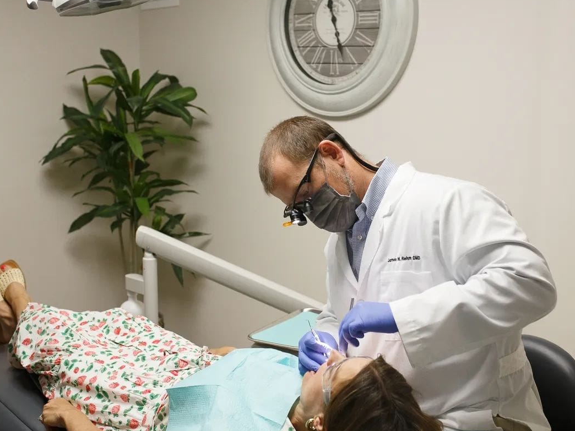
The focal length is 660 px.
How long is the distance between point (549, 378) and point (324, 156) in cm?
73

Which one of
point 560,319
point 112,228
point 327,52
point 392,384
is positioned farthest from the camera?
point 112,228

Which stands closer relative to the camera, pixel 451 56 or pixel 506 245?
pixel 506 245

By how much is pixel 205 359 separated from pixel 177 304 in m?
1.66

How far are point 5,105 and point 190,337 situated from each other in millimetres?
1463

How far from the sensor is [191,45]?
3.27 m

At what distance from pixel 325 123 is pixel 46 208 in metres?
2.07

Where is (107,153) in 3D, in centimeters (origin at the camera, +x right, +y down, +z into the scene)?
(-82, -29, 305)

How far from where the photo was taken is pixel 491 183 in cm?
236

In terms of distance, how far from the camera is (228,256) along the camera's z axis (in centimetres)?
329

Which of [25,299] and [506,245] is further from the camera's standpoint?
[25,299]

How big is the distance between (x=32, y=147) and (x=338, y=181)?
209cm

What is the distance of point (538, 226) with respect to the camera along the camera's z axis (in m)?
2.19

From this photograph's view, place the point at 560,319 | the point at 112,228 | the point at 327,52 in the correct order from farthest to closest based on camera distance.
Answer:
1. the point at 112,228
2. the point at 327,52
3. the point at 560,319

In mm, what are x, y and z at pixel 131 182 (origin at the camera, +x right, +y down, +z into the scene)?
(-743, -158, 3166)

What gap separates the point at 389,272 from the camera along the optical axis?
1.49 metres

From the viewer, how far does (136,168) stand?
328cm

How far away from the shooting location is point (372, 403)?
1253 millimetres

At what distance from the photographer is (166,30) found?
3377 millimetres

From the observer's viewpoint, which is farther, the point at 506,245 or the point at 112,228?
the point at 112,228

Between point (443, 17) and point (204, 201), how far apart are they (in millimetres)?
1536

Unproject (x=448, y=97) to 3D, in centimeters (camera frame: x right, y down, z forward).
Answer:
(60, -44, 242)

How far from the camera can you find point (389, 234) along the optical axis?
1502mm
